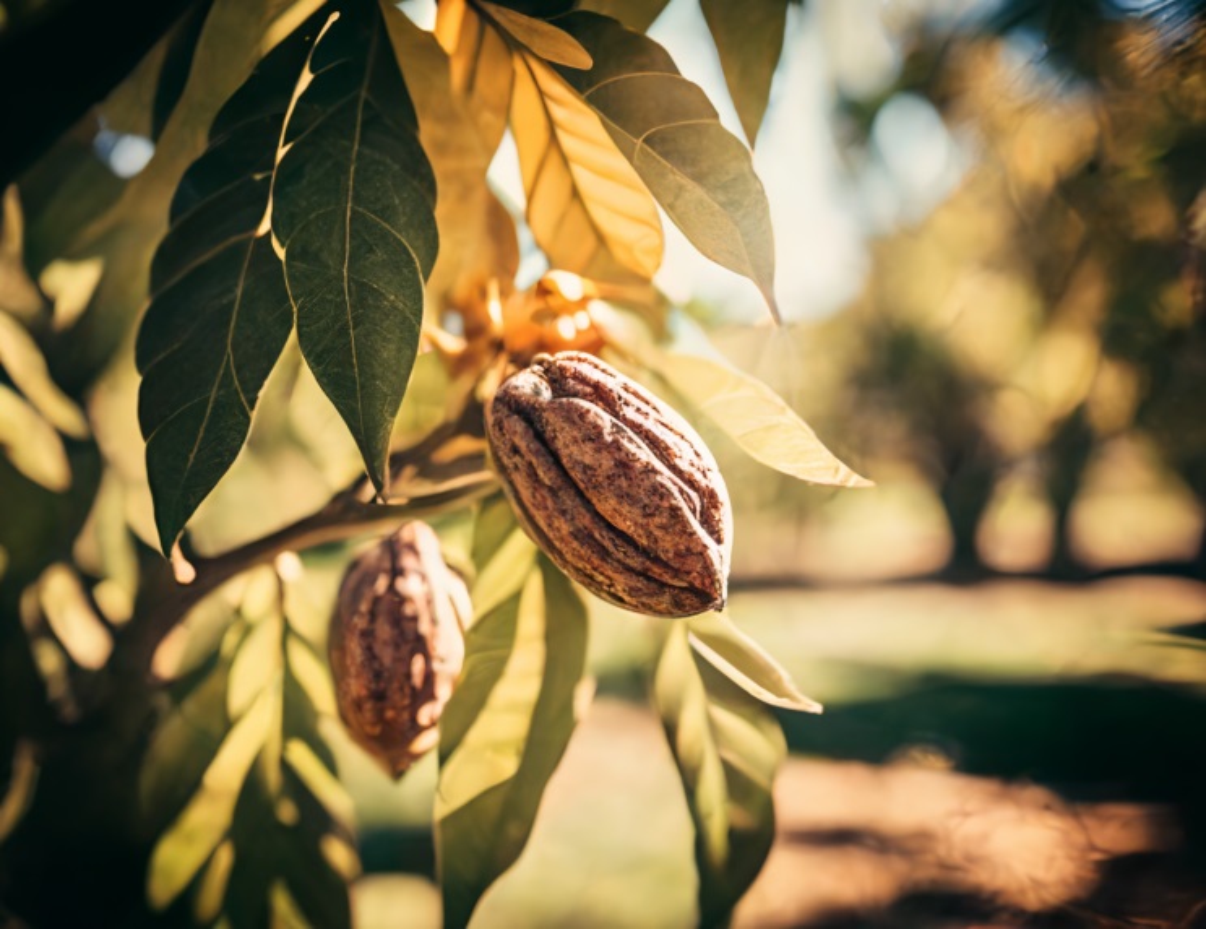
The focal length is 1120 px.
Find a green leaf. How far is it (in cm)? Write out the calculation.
Location: (218, 296)
Opposite edges: (164, 549), (305, 23)
Size in pixels = sqrt((305 - 164)**2 + (549 - 23)**2) = 545 px
Physical size ~ 22.7 cm
Distance from the camera = focal length * physical size / size in pixels = 1120 * 22.7 / 545 = 46.6 cm
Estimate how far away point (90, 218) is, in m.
0.59
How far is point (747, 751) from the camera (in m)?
0.58
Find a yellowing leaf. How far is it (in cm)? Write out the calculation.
Location: (676, 148)
Opposite edges: (578, 12), (776, 317)
Size in pixels = sqrt((776 - 578)**2 + (317 - 12)**2) = 364 px
Physical size ~ 15.7 cm
Distance from the camera = focal length * physical size / size in pixels = 1120 * 15.7 / 364 = 48.3 cm
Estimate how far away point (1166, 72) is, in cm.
71.0
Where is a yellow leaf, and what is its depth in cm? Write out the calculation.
Location: (580, 182)
Opposite edges: (516, 56), (643, 278)
Size in pixels = sqrt((643 - 516)**2 + (278 - 56)**2) = 256 px
Physical size ~ 12.3 cm
Distance from the camera = focal length * physical size / size in pixels = 1120 * 12.3 / 256 = 53.8 cm
